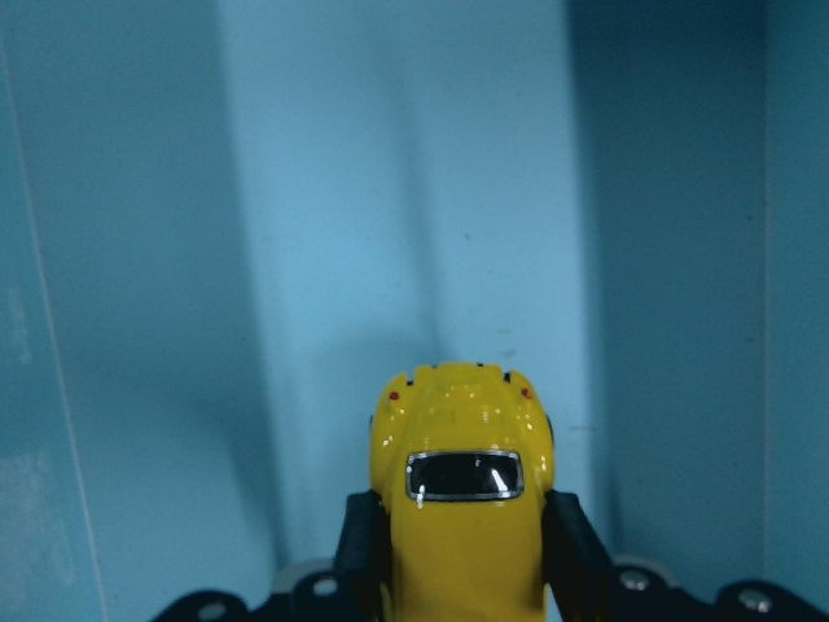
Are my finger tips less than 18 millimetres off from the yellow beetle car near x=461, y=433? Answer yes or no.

No

